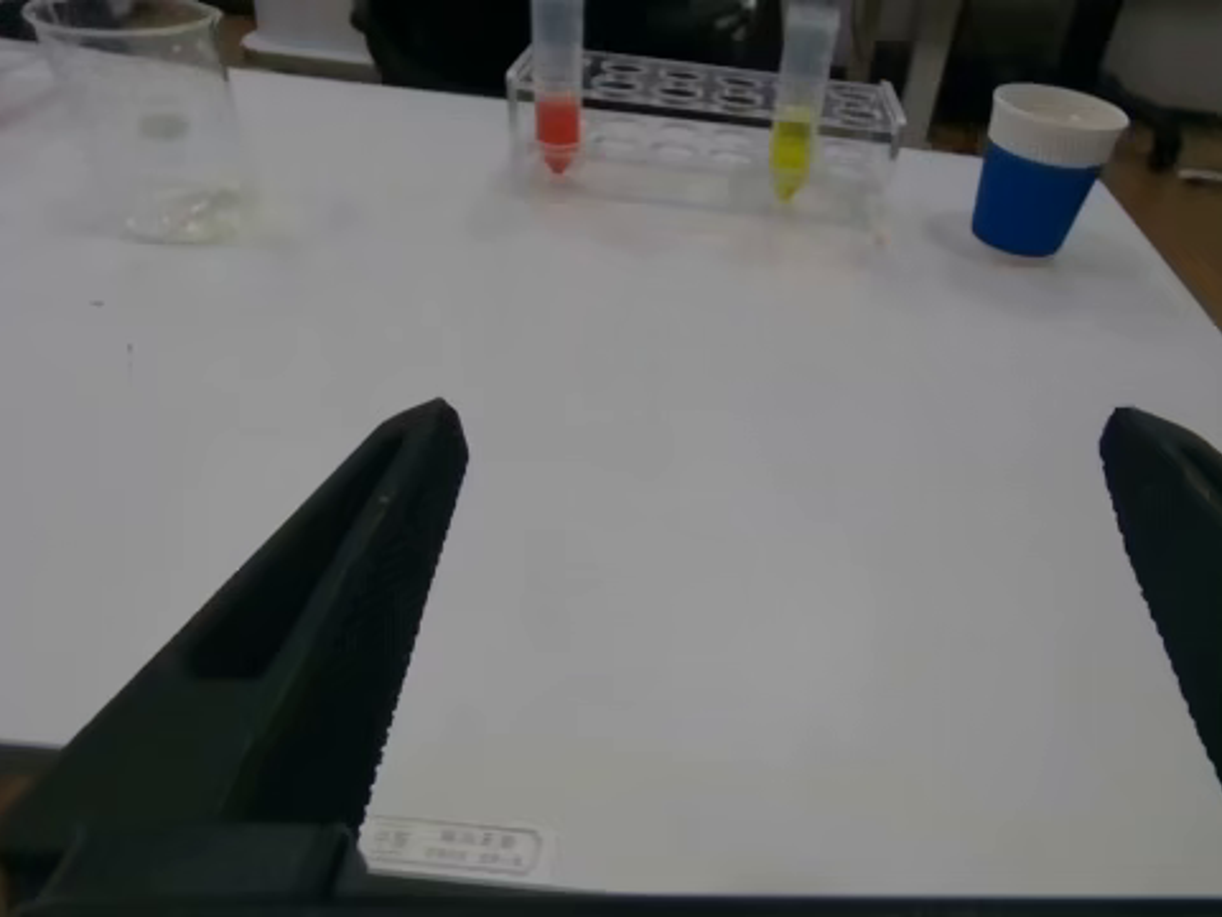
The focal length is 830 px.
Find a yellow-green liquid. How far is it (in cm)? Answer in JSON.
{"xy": [793, 126], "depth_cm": 50.6}
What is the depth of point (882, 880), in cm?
22.5
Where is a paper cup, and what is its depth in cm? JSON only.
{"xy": [1052, 126], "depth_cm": 45.5}
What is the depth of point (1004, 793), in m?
0.248
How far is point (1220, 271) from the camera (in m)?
2.241
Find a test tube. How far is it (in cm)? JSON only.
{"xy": [556, 128], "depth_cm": 50.7}
